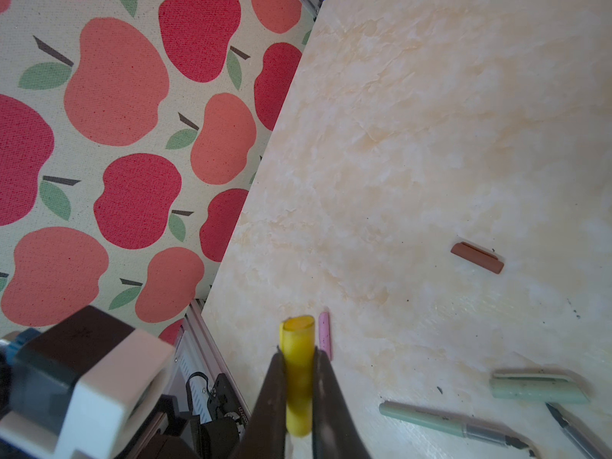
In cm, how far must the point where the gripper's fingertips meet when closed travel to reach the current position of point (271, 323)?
35.9

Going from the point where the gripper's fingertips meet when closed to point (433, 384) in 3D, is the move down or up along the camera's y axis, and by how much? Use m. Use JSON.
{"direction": "down", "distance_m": 0.097}

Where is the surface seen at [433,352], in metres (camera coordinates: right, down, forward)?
(0.129, 0.115, 0.269)

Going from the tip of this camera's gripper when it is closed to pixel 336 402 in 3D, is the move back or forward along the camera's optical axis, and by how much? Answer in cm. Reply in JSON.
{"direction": "back", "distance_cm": 2.7}

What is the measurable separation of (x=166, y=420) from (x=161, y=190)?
0.446 metres

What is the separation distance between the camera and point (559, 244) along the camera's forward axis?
0.729 feet

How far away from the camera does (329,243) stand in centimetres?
38.7

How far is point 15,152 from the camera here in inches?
14.53

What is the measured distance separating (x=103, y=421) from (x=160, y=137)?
499 mm

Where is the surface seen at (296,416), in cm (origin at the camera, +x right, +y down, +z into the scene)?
(-0.3, 5.5, 8.4)

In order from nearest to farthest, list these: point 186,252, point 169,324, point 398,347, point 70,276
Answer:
point 398,347
point 70,276
point 186,252
point 169,324

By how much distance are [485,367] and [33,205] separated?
643 mm

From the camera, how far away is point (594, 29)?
230mm

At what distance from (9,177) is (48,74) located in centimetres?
15.9

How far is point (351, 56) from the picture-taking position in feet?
1.429

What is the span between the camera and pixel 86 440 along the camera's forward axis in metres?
0.093

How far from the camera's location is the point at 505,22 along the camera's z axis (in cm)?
28.0

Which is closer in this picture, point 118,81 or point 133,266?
point 118,81

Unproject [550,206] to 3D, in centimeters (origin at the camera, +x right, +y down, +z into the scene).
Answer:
(21.2, -1.9, 22.9)

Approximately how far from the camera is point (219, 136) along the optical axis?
1.807ft

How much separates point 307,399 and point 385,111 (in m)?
0.375

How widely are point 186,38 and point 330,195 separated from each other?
387 mm

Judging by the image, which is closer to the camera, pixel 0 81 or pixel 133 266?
pixel 0 81

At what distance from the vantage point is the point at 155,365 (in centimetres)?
10.6

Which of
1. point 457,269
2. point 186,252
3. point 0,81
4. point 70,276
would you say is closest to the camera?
point 457,269

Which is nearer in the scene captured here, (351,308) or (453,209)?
(453,209)

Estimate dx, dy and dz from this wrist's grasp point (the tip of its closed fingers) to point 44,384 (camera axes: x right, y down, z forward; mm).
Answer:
(-90, 5, -5)
